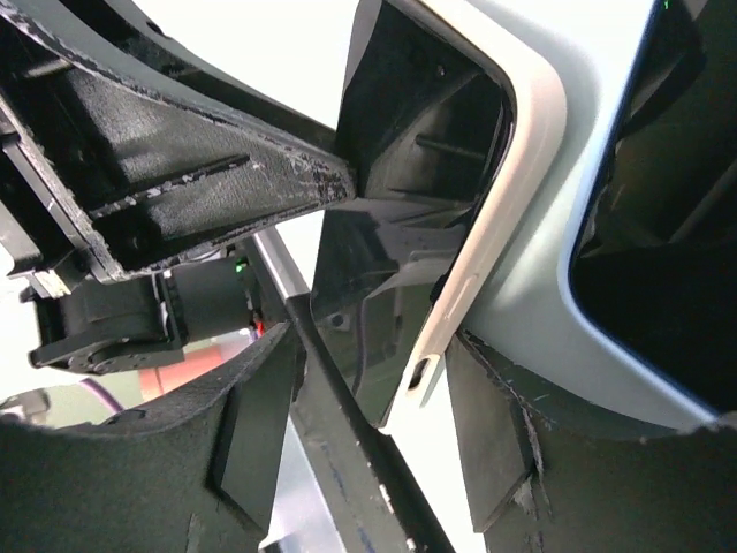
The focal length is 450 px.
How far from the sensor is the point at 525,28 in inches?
4.01

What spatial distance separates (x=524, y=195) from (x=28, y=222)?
140 mm

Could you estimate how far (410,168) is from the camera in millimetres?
123

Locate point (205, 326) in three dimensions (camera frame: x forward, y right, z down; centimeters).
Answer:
(35.0, -13.1, 3.7)

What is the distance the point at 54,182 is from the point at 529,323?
14.0 cm

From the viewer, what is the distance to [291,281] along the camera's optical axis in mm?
328

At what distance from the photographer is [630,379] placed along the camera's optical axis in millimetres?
96

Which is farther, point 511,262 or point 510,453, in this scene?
point 511,262

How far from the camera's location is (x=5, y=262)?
0.453 ft

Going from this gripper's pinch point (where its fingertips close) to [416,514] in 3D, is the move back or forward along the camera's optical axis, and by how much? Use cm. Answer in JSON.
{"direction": "forward", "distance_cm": 7.5}

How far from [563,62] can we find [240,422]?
10.1 centimetres

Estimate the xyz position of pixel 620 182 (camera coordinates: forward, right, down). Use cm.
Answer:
(7.9, 4.4, -1.7)

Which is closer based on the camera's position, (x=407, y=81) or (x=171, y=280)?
(x=407, y=81)

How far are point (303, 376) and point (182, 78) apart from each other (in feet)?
0.743

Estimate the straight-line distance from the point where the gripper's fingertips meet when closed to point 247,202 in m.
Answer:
0.059

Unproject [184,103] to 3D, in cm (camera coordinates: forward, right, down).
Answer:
(12.9, -5.4, -5.1)

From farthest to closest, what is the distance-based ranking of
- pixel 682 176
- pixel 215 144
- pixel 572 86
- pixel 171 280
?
pixel 171 280
pixel 215 144
pixel 572 86
pixel 682 176

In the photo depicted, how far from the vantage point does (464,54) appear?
9.9 cm

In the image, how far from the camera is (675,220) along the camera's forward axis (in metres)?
0.072

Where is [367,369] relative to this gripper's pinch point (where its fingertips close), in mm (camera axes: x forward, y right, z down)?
(11, -1, 15)

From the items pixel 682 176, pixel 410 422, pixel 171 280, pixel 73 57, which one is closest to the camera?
pixel 682 176

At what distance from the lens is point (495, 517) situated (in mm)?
89

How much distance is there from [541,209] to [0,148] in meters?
0.149

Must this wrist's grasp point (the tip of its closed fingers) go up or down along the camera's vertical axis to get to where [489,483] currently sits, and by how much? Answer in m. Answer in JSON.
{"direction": "down", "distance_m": 0.026}

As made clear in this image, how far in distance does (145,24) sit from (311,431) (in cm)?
27.6

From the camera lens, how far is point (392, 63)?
4.73 inches

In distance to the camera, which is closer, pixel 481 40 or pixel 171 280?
pixel 481 40
